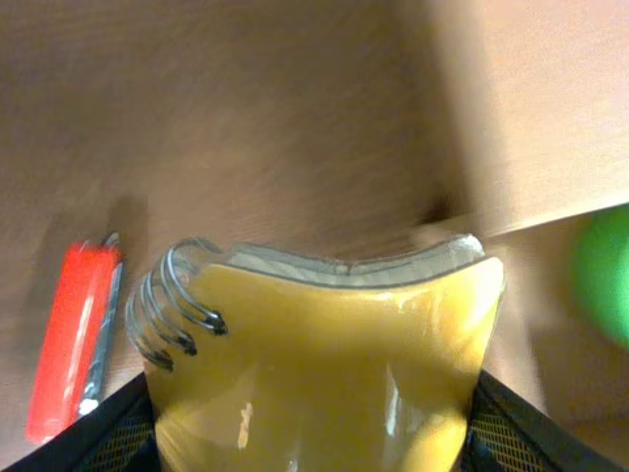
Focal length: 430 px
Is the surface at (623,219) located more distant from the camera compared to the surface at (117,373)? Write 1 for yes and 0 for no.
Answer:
0
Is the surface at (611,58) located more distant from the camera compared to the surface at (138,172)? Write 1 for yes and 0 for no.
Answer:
0
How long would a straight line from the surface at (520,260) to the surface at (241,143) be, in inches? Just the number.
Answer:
6.5
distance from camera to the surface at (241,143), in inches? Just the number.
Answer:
9.4
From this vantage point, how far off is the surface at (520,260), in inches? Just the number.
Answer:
9.0
